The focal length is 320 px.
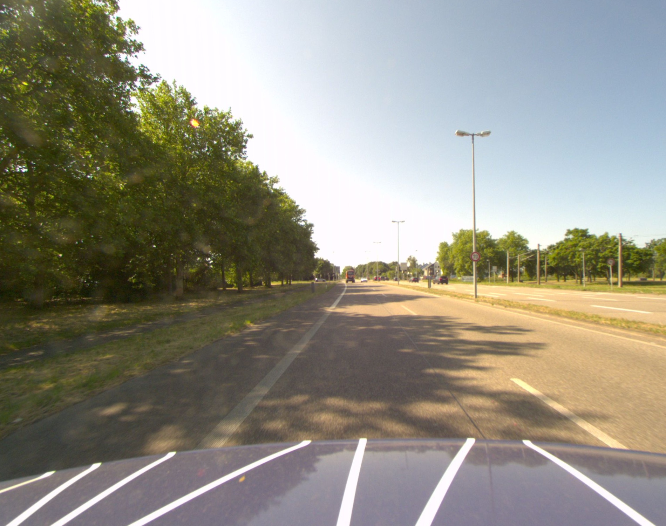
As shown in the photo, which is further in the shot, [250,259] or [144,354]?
[250,259]

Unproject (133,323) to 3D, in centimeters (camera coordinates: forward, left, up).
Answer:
(1499, 872, -273)

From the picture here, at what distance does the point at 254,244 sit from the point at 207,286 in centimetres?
3052

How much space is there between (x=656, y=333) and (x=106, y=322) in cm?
2059

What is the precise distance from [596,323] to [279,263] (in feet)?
108

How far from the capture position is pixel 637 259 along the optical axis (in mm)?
60634

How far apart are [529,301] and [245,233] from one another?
21.2 metres

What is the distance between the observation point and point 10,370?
26.3 ft

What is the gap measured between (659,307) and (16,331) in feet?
92.9

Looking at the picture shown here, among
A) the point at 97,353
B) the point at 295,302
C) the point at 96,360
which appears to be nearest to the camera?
the point at 96,360

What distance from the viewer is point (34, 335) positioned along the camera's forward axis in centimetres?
1258

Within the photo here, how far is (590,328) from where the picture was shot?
804cm

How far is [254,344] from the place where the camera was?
842 centimetres

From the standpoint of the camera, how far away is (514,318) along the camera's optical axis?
10.8m

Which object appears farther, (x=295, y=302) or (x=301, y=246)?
(x=301, y=246)

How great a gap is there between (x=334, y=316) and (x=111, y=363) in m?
7.86

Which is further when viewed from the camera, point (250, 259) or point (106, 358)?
point (250, 259)

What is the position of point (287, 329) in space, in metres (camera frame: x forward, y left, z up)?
(10.58, 1.41, -2.21)

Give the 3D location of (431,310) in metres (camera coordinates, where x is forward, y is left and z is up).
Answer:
(14.36, -4.67, -2.21)

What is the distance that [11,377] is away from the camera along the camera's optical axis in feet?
22.7

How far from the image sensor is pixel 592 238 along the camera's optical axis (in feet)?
178

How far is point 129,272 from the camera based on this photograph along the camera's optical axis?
27.6 m

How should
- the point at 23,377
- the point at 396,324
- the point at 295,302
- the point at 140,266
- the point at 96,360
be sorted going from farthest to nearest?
the point at 140,266, the point at 295,302, the point at 396,324, the point at 96,360, the point at 23,377
